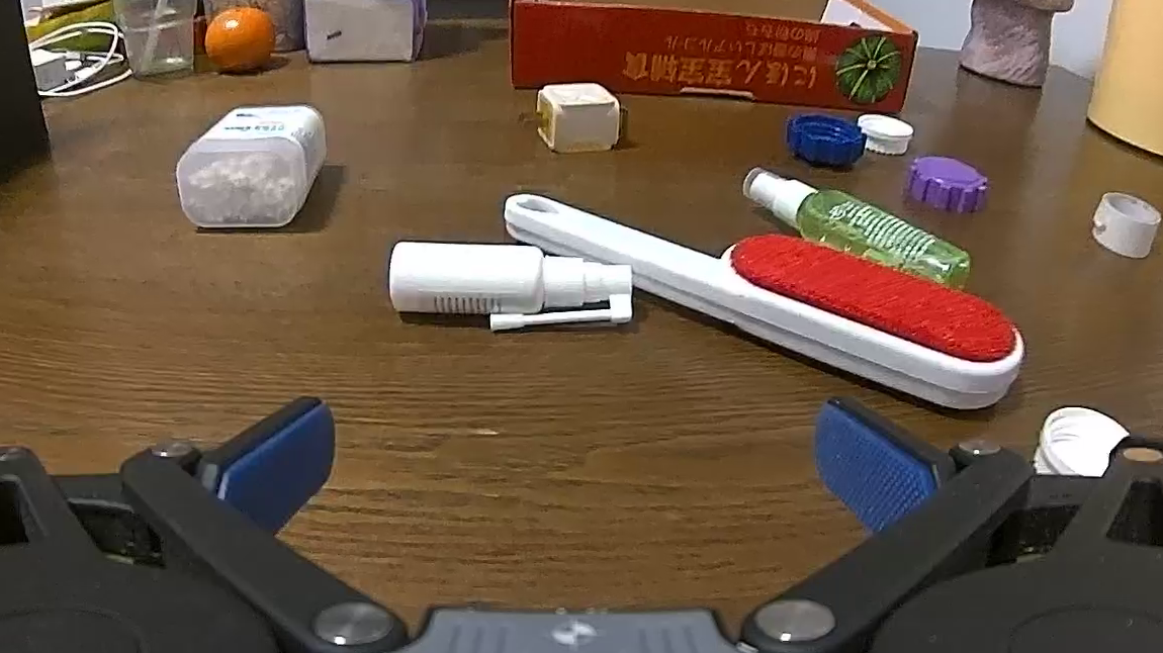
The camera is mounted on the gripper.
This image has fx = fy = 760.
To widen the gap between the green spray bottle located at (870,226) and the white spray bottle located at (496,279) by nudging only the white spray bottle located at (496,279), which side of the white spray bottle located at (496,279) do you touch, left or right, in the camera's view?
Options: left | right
right
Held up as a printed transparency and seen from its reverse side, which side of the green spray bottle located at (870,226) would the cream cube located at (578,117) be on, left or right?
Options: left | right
right
